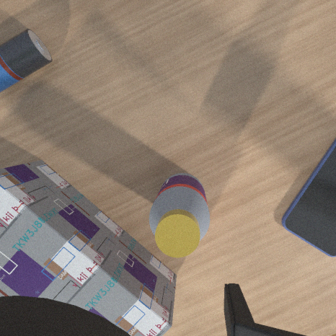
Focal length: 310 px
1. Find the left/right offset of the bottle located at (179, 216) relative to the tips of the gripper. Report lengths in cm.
2.2 centimeters right
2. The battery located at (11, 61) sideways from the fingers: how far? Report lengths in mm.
133 millimeters left
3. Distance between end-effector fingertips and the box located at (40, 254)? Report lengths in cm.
roughly 15.8 centimeters
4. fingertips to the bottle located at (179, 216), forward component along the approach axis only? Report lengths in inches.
roughly 3.6 inches
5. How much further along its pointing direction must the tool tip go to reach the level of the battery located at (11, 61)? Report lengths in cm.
roughly 18.7 centimeters
